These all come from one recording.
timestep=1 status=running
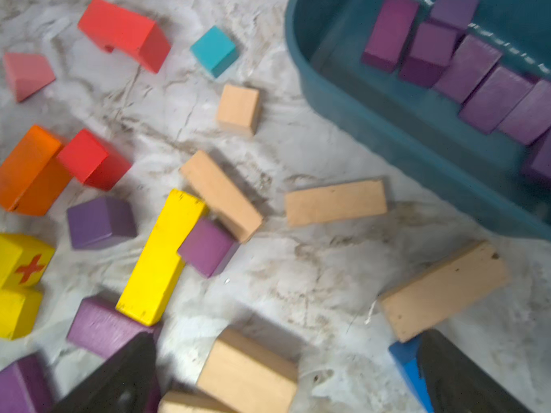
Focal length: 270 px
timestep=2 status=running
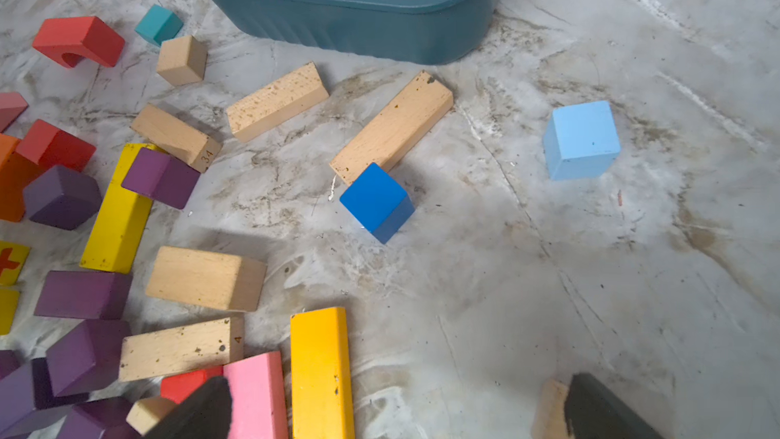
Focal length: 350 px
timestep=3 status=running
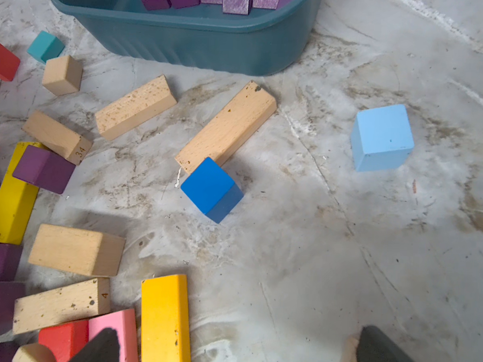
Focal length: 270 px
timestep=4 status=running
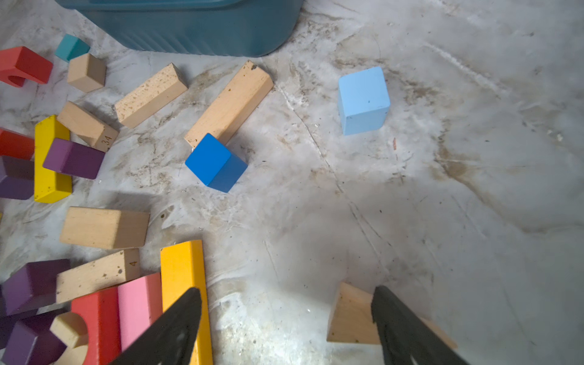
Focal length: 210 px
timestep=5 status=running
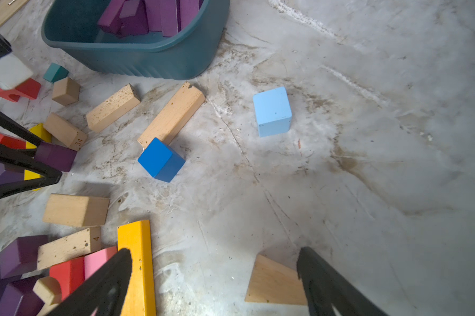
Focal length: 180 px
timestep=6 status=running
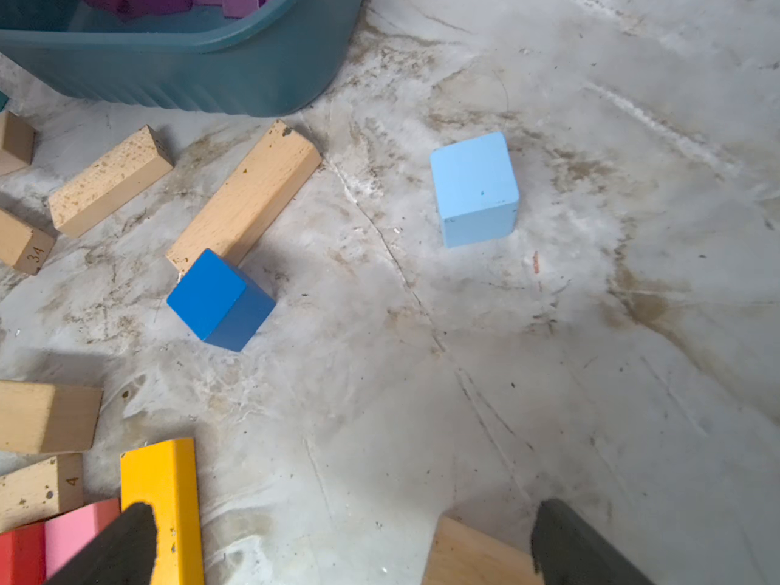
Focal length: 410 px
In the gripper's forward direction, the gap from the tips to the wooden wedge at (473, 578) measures 13 millimetres.
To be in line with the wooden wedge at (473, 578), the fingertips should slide 38 millimetres to the right.
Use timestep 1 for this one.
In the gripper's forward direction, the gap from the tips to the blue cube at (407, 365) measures 43 millimetres.
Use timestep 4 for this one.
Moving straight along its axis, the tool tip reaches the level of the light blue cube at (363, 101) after 82 millimetres.
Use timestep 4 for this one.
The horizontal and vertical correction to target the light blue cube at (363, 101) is 49 millimetres to the right and 71 millimetres up.
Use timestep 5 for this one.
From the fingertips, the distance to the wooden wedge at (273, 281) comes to 58 millimetres.
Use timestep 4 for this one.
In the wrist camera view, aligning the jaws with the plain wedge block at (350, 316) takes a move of 34 millimetres to the right and 25 millimetres down.
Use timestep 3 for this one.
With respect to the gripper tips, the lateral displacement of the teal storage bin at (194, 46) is 39 millimetres to the left.
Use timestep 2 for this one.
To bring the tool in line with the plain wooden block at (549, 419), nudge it right.
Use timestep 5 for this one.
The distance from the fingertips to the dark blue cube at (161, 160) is 106 millimetres.
